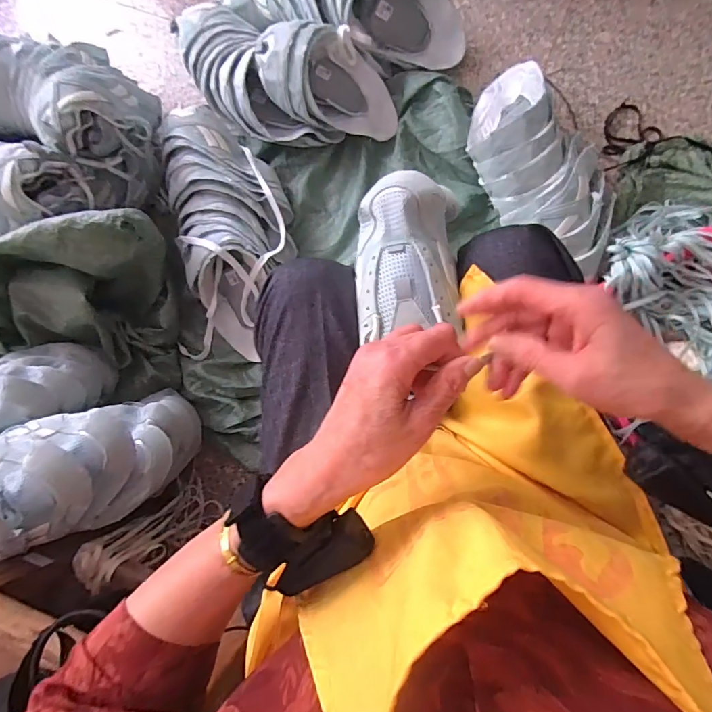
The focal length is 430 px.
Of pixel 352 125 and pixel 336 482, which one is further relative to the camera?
pixel 352 125

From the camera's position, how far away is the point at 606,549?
269 millimetres

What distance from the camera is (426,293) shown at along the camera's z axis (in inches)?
15.54

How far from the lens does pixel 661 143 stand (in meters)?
0.735

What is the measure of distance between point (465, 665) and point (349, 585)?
9.7cm

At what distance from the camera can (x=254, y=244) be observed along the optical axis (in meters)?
0.783

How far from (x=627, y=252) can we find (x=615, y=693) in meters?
0.626

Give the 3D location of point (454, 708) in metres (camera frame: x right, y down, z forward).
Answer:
(0.045, 0.158, 0.196)

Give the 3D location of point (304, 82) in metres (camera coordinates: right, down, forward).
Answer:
(-0.087, -0.481, 0.741)

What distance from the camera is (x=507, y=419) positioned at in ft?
1.268

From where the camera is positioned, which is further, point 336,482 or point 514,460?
point 514,460

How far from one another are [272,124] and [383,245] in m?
0.569

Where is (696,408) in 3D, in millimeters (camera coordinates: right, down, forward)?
(202, 31, 241)

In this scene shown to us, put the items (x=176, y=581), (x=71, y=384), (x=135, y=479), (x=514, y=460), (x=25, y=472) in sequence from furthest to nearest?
(x=71, y=384) → (x=135, y=479) → (x=25, y=472) → (x=514, y=460) → (x=176, y=581)

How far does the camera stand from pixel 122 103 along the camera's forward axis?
29.99 inches

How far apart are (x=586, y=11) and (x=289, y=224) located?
742 millimetres

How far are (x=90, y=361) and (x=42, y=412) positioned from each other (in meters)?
0.176

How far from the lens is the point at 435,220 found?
1.403 ft

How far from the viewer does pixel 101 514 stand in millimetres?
626

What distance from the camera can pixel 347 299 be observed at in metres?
0.439

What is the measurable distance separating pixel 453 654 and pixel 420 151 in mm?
844

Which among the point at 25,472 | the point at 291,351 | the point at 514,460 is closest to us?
the point at 514,460

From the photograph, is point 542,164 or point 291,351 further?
point 542,164
